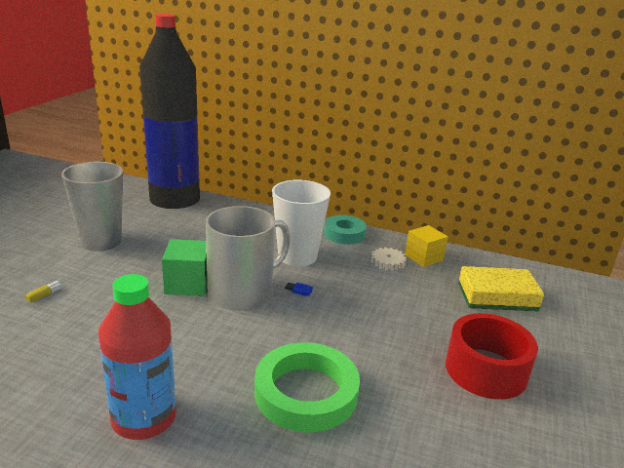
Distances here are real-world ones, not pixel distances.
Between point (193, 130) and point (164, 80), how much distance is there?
98mm

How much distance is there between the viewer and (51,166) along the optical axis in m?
1.141

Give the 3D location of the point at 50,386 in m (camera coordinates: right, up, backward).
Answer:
(-0.277, -0.161, -0.617)

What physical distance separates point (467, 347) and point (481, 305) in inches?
6.48

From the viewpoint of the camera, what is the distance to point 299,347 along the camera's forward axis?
661 millimetres

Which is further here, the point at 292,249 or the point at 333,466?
the point at 292,249

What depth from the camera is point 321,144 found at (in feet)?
4.313

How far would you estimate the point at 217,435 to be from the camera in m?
0.572

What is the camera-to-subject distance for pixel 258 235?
2.345 feet

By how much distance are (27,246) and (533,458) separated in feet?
2.413

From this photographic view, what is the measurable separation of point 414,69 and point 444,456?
2.704 ft

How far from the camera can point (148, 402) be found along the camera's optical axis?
0.544m

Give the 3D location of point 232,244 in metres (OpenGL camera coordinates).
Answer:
(-0.097, -0.012, -0.711)

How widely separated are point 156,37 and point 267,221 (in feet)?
1.198

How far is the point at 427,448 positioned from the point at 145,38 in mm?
1137

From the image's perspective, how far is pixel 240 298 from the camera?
2.456 ft

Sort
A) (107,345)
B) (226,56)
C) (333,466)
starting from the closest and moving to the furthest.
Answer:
(107,345)
(333,466)
(226,56)

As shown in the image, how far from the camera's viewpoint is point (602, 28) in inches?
40.69

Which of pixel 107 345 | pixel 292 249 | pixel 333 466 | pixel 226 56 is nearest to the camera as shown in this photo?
pixel 107 345

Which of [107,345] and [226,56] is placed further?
[226,56]

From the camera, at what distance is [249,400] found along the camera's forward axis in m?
0.617

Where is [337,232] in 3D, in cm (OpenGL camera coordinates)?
(4.1, 0.2, -92.7)
